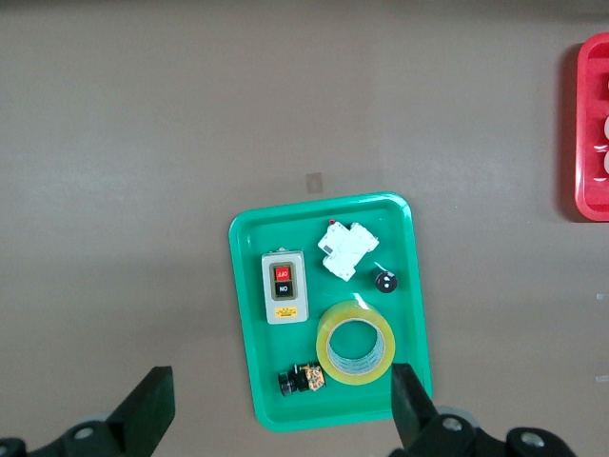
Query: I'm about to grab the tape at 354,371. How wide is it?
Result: 0.117 metres
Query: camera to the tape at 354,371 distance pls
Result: 0.521 metres
